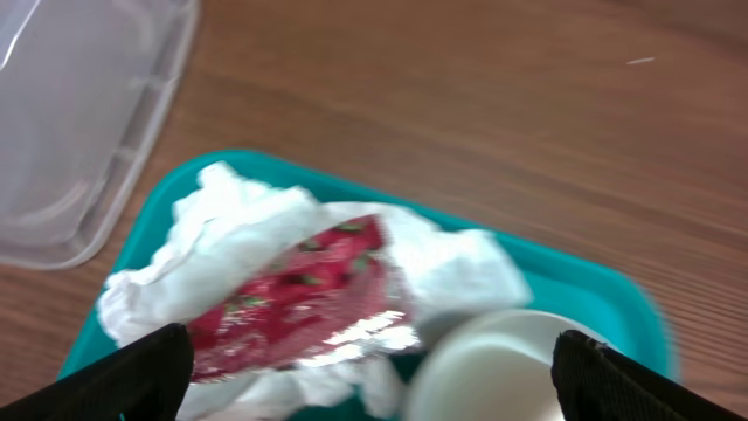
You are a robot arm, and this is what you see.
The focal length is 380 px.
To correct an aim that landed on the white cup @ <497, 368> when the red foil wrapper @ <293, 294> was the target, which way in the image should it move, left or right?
Left
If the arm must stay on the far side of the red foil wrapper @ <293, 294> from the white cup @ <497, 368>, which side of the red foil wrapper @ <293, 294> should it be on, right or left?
Left
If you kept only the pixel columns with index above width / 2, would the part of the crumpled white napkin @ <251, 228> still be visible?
No
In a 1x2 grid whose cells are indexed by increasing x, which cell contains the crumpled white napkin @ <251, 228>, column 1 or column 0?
Column 0
